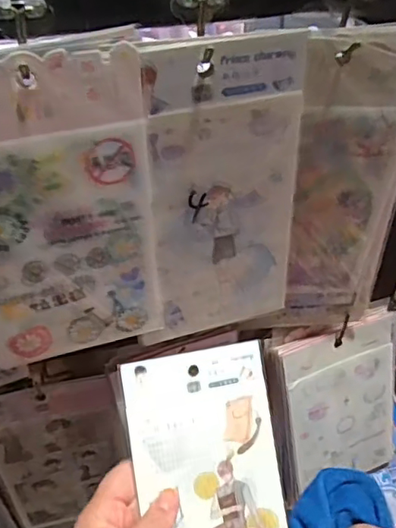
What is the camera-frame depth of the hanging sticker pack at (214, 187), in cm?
31.2
